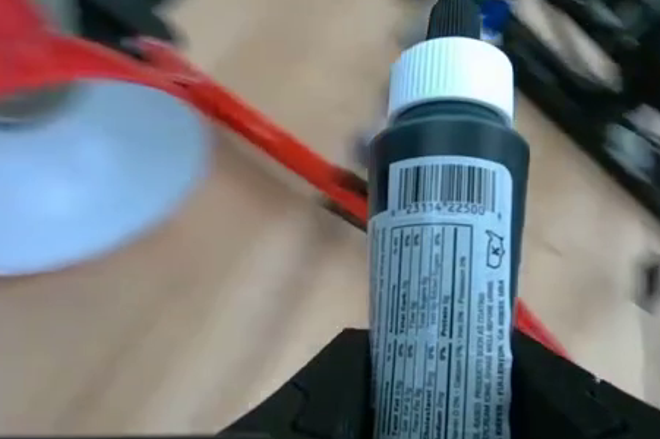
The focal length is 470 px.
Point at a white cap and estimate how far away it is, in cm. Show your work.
Position in the image: (454, 68)
Opposite edges: (391, 75), (512, 81)
Size in pixels = √((512 - 391)² + (81 - 75)²) = 121 px
True size ≈ 2.4 cm
Depth = focal length · true size / size in pixels = 470 · 2.4 / 121 = 9.3 cm
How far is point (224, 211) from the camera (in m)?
0.292
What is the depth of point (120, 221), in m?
0.255
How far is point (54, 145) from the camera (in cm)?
24.5
